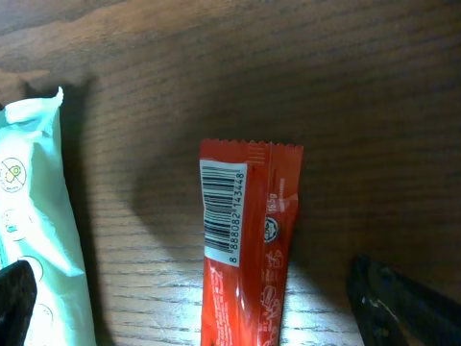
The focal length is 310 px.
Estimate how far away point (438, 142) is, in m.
0.087
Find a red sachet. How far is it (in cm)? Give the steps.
Location: (249, 169)
Edge pixels: (205, 242), (289, 242)
Apparent size = 289 - 205 = 84 px
True size: about 2.7 cm
Distance from the camera = focal length * true size / apparent size = 310 * 2.7 / 84 = 10.0 cm
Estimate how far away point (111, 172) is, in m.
0.132
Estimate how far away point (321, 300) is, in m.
0.101
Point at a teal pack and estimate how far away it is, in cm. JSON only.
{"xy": [6, 211], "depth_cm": 11.7}
